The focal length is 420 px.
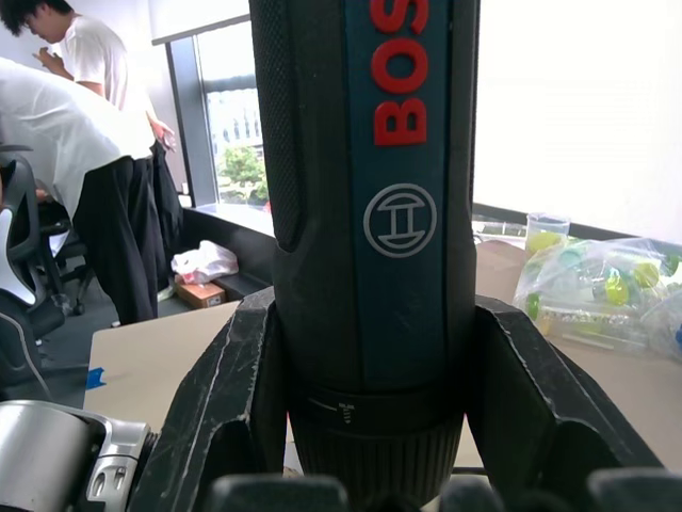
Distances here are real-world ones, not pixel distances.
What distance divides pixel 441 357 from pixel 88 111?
1.390 meters

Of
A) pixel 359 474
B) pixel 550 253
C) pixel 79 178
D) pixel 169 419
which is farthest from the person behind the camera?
pixel 79 178

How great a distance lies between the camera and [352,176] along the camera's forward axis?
0.060 metres

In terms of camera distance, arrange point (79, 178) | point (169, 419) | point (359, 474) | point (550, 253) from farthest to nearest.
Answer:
point (79, 178)
point (550, 253)
point (359, 474)
point (169, 419)

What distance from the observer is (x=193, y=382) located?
6.2 centimetres

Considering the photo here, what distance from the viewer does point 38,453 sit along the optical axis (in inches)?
7.94

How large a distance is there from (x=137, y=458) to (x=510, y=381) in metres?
0.222

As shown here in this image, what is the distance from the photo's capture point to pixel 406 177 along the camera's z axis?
61 mm

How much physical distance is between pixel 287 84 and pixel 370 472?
0.069 m

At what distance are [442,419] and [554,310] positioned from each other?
510mm

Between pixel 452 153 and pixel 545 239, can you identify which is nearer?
pixel 452 153

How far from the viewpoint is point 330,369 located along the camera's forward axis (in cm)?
7.1

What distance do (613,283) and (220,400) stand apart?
1.933ft

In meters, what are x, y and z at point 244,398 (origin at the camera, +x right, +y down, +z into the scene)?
(-0.014, 0.020, 0.058)

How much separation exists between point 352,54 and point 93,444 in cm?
24.8

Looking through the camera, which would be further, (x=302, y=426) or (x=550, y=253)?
(x=550, y=253)

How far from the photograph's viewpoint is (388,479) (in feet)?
0.262

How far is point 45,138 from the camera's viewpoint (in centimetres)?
114.9

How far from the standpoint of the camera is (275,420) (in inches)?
2.70

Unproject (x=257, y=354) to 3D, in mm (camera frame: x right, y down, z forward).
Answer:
(-13, 16, 65)

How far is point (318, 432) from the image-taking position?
0.257 ft

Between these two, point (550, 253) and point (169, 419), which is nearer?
point (169, 419)

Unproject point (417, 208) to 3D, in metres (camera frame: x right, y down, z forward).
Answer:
(0.011, -0.006, 0.062)
